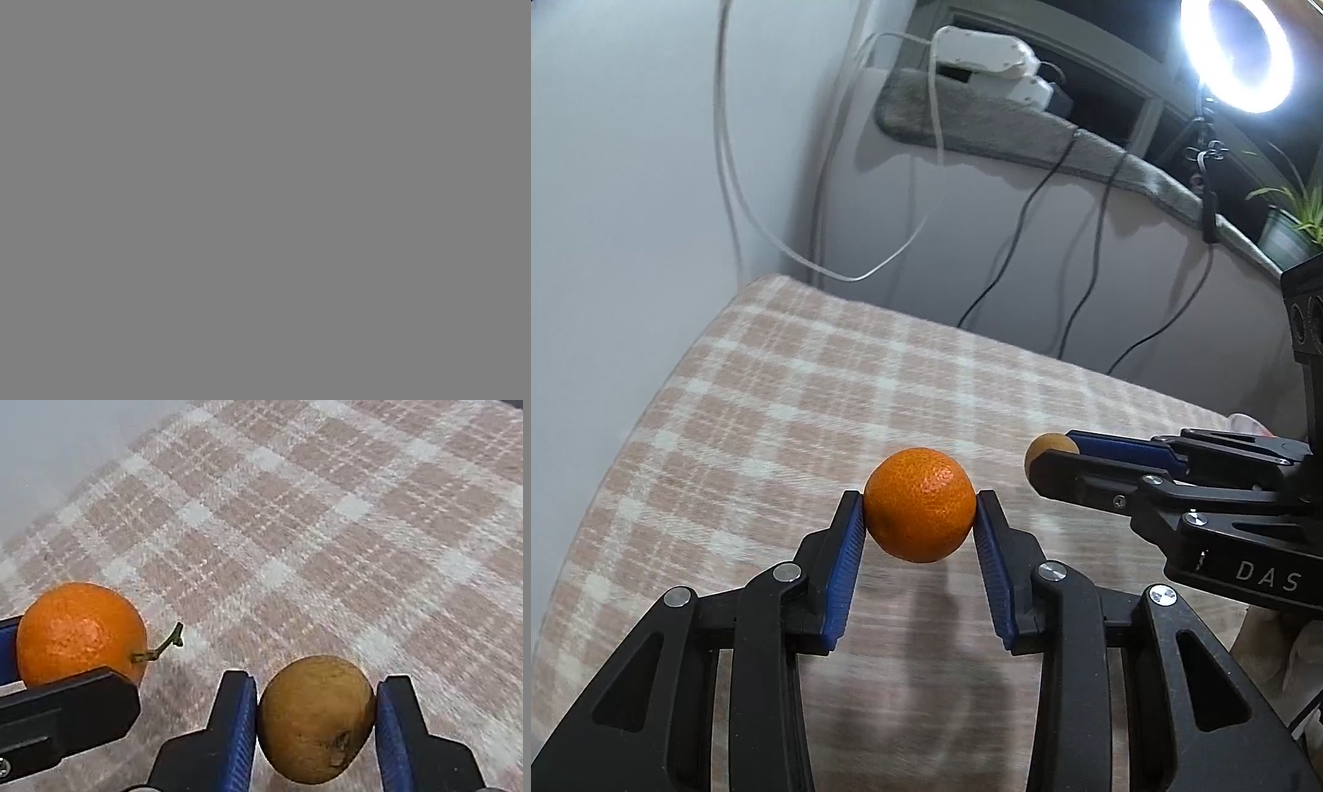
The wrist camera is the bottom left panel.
object width the small brown-yellow fruit seen at <317, 719>: 2.4 centimetres.
point-to-point distance the small brown-yellow fruit seen at <317, 719>–the tangerine seen at <78, 642>: 6.4 centimetres.
the tangerine seen at <78, 642> observed depth: 13.6 centimetres.
